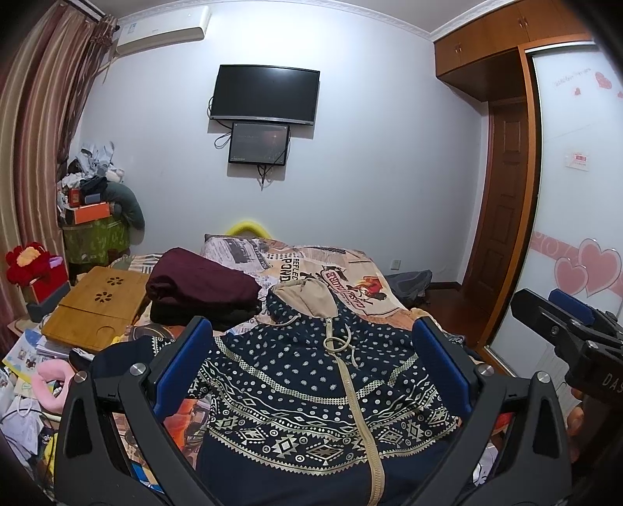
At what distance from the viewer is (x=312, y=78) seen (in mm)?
1368

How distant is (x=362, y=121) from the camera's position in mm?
1581

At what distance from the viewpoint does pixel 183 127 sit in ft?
4.484

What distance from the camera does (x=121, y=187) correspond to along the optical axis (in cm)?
123.4

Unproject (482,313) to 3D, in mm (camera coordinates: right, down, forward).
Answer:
(1589, 575, 1765)

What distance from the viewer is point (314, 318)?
21.95 inches

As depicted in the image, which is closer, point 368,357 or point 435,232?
point 368,357

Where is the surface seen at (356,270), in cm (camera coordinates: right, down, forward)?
(18.9, 8.1, 100.2)

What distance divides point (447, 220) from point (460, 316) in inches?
34.99

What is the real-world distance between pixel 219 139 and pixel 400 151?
1.376 m

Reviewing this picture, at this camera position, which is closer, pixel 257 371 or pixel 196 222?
pixel 257 371

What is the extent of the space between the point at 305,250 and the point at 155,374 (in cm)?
94.9

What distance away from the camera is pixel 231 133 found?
55.12 inches

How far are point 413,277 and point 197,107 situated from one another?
2.085 metres

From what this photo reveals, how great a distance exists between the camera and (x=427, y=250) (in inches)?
80.37

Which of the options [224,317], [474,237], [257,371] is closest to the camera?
[257,371]

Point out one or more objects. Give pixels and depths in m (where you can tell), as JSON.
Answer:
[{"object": "folded maroon garment", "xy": [199, 284], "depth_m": 0.520}, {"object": "wooden lap tray", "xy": [94, 308]}, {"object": "printed bedspread", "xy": [343, 276], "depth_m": 0.941}, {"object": "navy zip hoodie", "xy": [312, 385], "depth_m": 0.366}]

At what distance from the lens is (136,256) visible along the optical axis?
1034 millimetres
